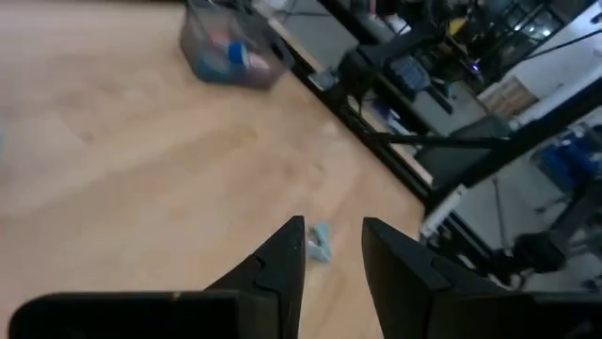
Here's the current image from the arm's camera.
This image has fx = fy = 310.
Question: Distance the end effector must still advance to come level with the remover located at column 320, row 244?
Answer: 29.2 cm

Question: wrist cam: the remover located at column 320, row 244 above or below the jaws' center line, how far
Answer: 19.9 cm down

